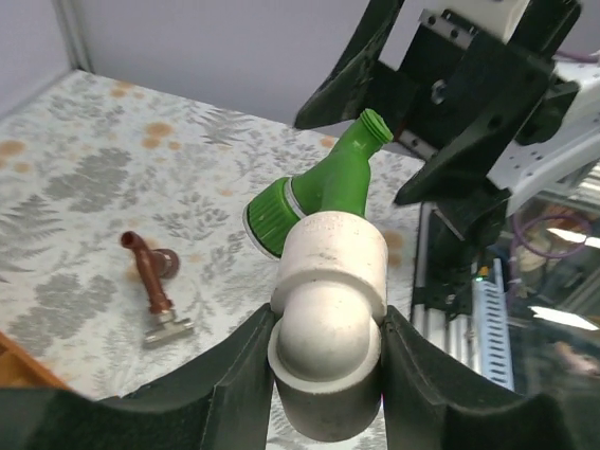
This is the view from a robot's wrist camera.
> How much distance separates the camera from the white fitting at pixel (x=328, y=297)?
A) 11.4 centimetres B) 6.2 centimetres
A) 11.4 centimetres
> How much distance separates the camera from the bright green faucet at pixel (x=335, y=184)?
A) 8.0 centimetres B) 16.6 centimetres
B) 16.6 centimetres
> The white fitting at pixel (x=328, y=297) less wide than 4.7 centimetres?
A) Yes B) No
A) Yes
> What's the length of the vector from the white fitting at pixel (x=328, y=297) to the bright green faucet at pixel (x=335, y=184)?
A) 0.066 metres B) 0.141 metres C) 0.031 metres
A) 0.066 metres
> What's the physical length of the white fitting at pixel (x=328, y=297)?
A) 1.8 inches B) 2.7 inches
B) 2.7 inches
